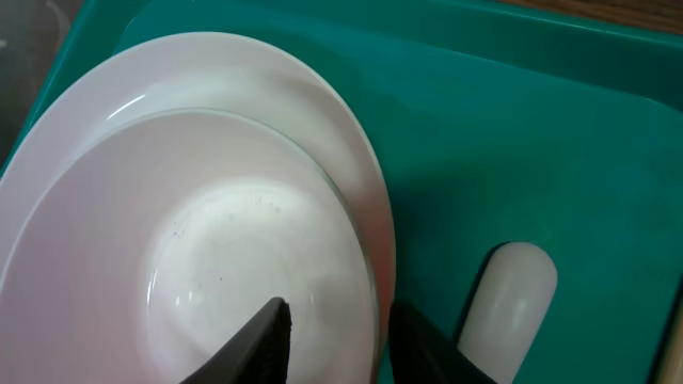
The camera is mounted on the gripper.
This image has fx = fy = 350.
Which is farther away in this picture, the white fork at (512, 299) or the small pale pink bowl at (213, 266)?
the small pale pink bowl
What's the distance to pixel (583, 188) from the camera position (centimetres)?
12cm
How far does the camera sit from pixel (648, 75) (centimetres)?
12cm
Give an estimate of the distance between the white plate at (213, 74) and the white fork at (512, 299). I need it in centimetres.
15cm
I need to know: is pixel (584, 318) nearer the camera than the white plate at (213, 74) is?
yes
